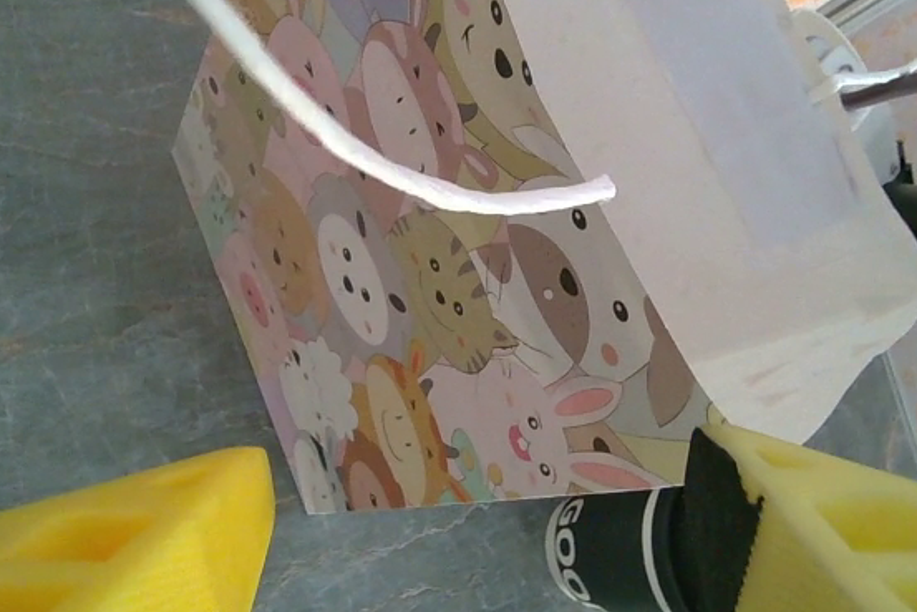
How far is the white paper bag seen at (446, 236) in front of your fingers, counting only the direction they point? Answer in a sentence.
The axial distance from the jaws to the white paper bag seen at (446, 236) is 8.7 centimeters.
Sideways distance, fingertips to the white paper bag seen at (446, 236)? Answer in a sentence.
The lateral move that lines the hand up with the white paper bag seen at (446, 236) is 0.9 centimeters to the left.
